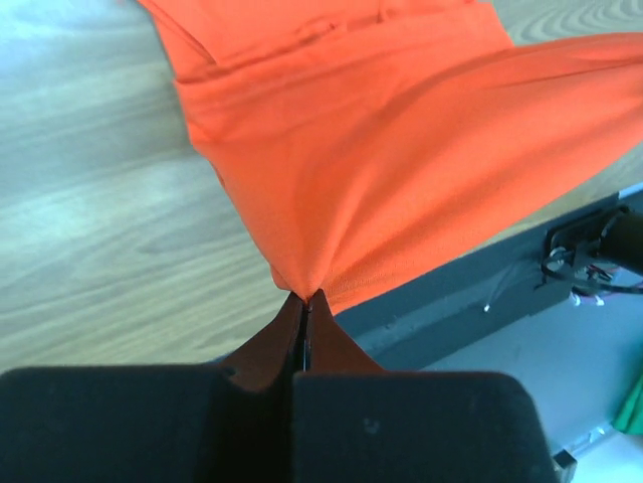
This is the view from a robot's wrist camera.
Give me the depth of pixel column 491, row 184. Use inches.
It's 6.6 in away.
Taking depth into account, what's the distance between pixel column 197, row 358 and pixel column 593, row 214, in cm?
roughly 44.5 cm
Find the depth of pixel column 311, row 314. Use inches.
The camera is 4.4 in from pixel column 311, row 314.
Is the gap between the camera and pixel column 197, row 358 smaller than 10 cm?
No
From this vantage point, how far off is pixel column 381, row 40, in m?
About 0.255 m from the camera.
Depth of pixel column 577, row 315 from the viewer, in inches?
Maybe 21.2 in.
